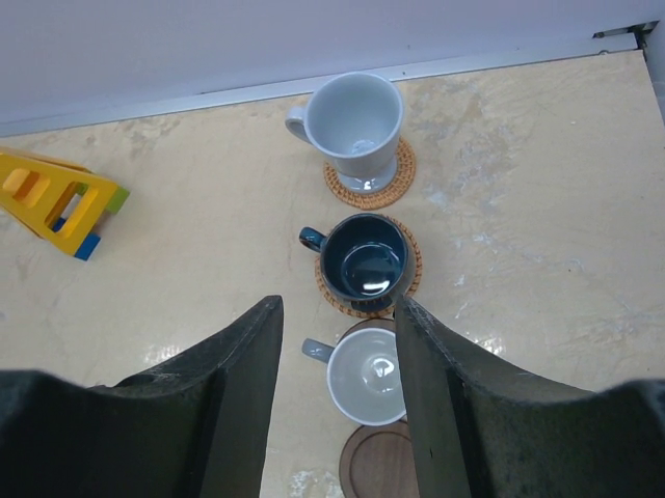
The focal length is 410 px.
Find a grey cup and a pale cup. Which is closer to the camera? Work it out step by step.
Grey cup: at (366, 376), depth: about 32.1 cm
Pale cup: at (356, 119), depth: about 39.4 cm
Comparison: 32.1 < 39.4
Answer: grey cup
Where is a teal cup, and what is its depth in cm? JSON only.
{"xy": [364, 259], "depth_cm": 40.7}
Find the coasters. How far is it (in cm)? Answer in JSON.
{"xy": [403, 176], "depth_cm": 43.2}
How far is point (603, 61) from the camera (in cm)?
43.8
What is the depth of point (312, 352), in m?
0.327
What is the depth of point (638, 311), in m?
0.365
